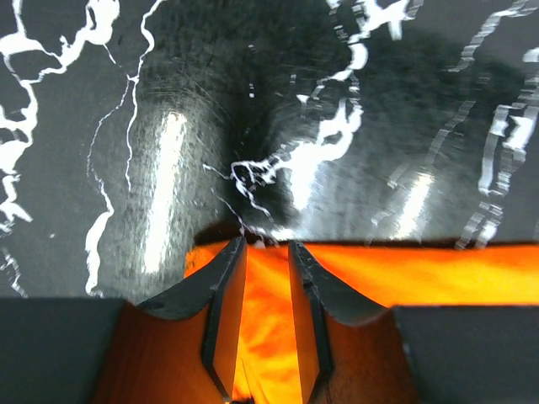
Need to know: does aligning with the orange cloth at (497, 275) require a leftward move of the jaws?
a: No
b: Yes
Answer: a: No
